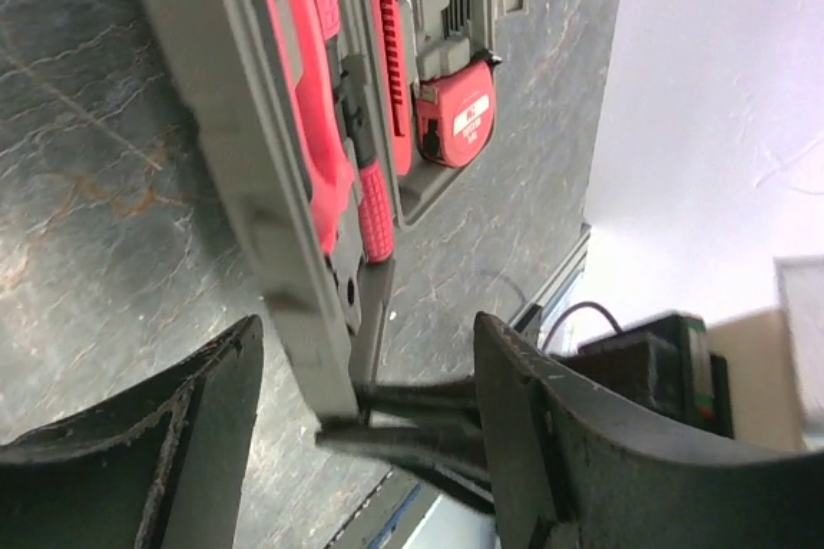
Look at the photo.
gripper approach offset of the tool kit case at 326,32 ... 9.3 centimetres
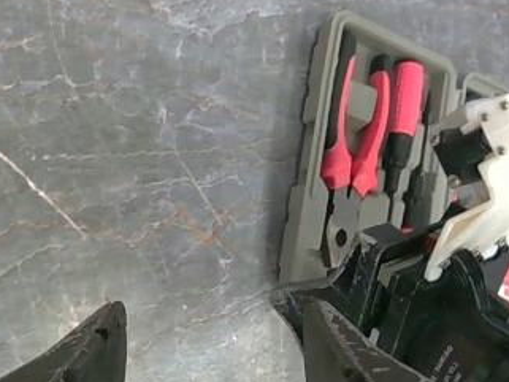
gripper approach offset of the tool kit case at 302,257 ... 17.1 centimetres
